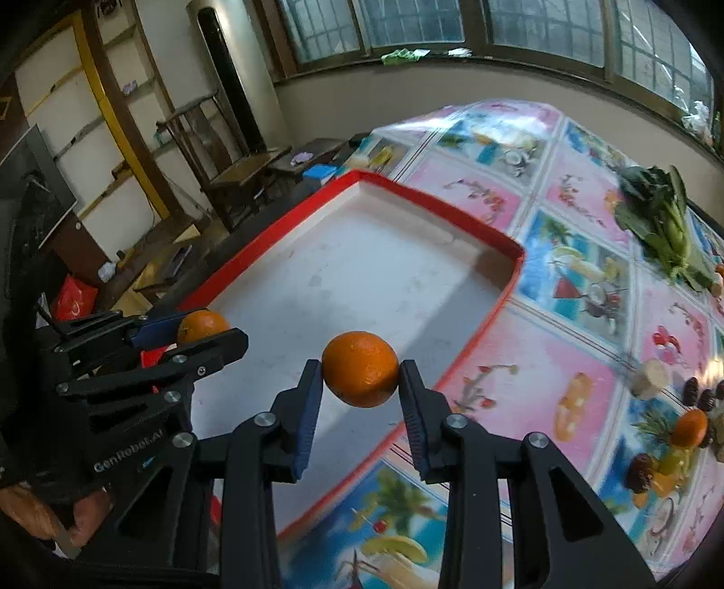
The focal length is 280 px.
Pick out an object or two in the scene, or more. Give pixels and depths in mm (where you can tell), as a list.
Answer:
- pale chunk (652, 378)
- flowered tablecloth (588, 217): 218 mm

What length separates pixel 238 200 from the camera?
1221 millimetres

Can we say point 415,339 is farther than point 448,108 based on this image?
No

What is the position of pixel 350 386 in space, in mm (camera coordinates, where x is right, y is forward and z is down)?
(-3, 109, 36)

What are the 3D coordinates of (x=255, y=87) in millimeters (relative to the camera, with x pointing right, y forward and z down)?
(-597, 1186, -1217)

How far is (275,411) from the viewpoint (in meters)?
0.08

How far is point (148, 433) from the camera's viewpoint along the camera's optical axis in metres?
0.07

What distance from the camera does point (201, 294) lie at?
215 millimetres

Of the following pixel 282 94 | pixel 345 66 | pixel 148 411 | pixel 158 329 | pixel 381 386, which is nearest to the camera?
pixel 148 411

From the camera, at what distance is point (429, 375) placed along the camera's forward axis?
167 millimetres

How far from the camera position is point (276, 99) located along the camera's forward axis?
1351 mm

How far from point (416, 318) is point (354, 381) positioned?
95mm

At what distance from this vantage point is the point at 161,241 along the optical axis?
1.27m

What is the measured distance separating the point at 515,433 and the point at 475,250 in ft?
0.48

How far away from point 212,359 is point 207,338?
0.056 ft

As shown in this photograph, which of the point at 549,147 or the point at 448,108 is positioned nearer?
the point at 549,147

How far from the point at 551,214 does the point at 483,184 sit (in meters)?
0.08

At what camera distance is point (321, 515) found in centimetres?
12.4
